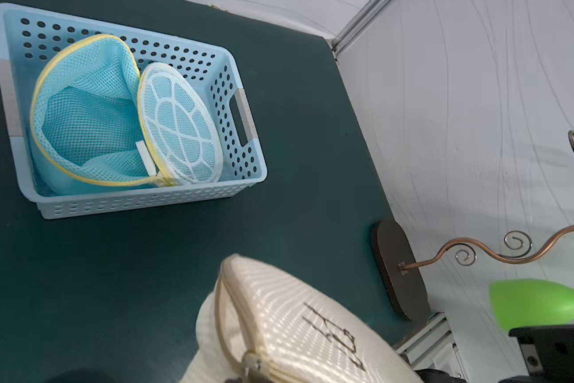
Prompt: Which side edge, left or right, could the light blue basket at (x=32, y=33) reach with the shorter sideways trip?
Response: left

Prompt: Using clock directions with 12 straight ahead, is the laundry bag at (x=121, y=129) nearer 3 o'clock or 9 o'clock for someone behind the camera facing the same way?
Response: 9 o'clock

